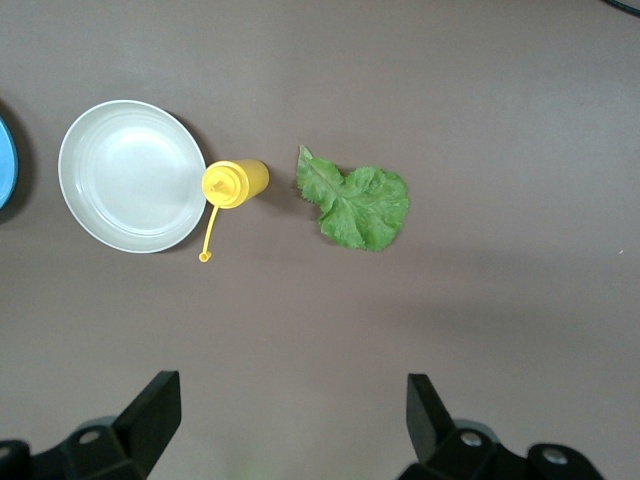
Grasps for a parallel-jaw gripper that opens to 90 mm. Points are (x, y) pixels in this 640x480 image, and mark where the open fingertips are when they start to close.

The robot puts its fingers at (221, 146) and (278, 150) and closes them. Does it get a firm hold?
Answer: No

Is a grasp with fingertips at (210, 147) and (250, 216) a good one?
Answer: Yes

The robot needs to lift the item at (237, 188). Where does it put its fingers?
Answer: [[200, 191], [256, 195]]

